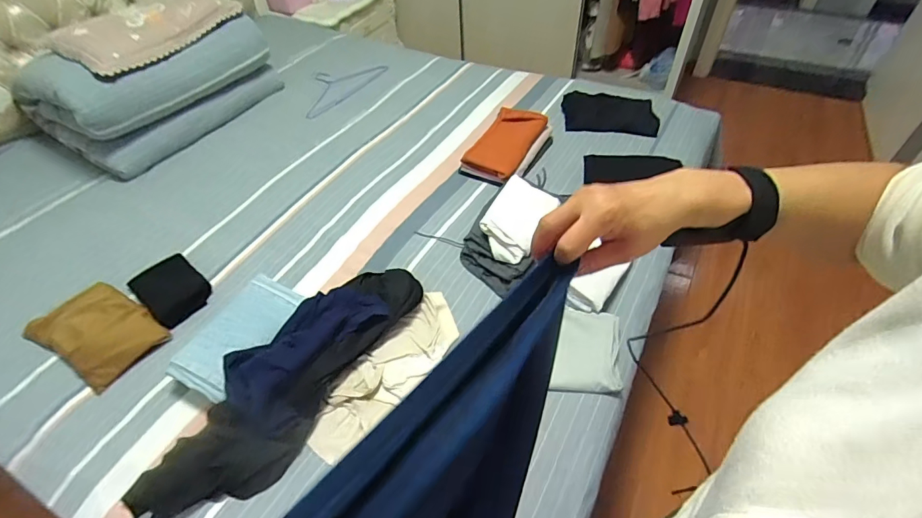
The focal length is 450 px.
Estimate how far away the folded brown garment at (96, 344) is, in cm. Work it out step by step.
Opposite edges: (23, 330), (171, 336)
Physical size ~ 32.9 cm
Size in the image = sqrt((171 - 23)**2 + (336 - 330)**2) = 148 px
Depth = focal length * physical size / size in the image = 450 * 32.9 / 148 = 100.0 cm
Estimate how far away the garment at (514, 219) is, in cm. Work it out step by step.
Opposite edges: (536, 187), (493, 258)
Physical size ~ 20.3 cm
Size in the image = sqrt((536 - 493)**2 + (258 - 187)**2) = 83 px
Depth = focal length * physical size / size in the image = 450 * 20.3 / 83 = 110.1 cm
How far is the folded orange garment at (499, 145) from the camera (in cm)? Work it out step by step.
Opposite edges: (537, 112), (482, 178)
Physical size ~ 25.5 cm
Size in the image = sqrt((537 - 482)**2 + (178 - 112)**2) = 86 px
Depth = focal length * physical size / size in the image = 450 * 25.5 / 86 = 133.4 cm
